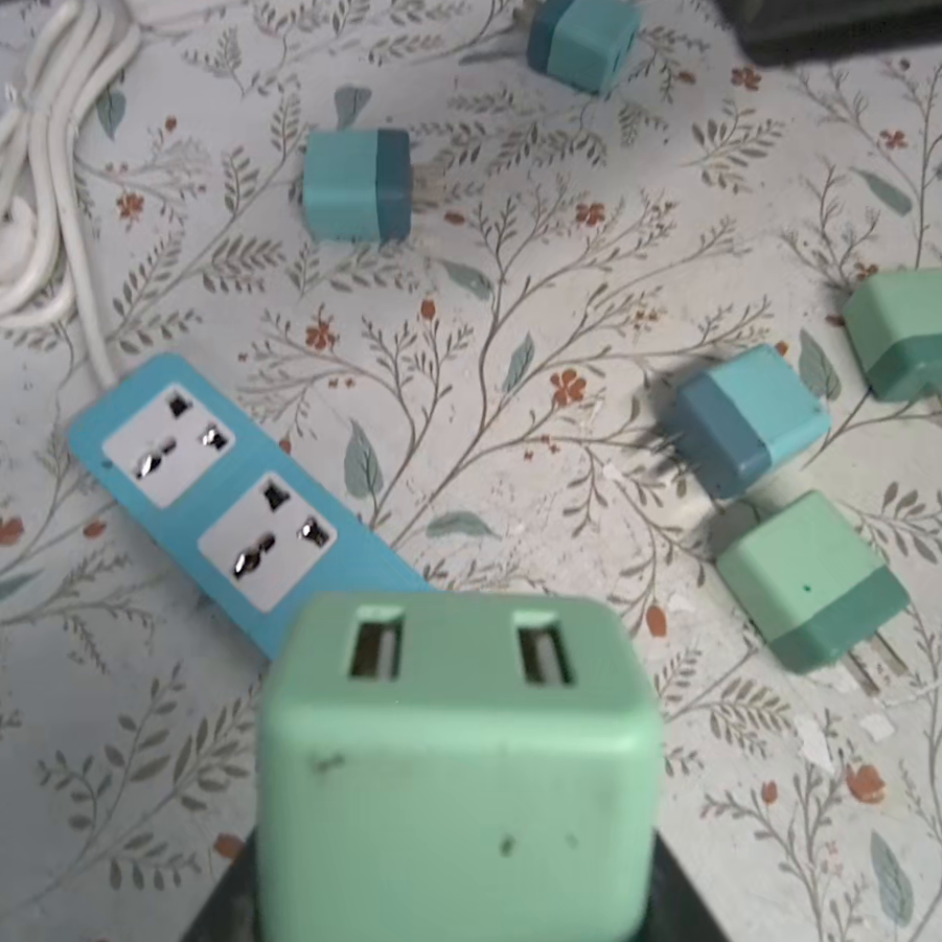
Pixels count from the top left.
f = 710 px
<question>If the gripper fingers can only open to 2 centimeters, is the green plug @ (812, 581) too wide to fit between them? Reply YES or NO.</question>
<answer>YES</answer>
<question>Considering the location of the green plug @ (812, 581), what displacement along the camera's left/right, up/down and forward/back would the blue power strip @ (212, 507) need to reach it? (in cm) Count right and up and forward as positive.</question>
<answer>(+19.9, -2.3, -0.2)</answer>
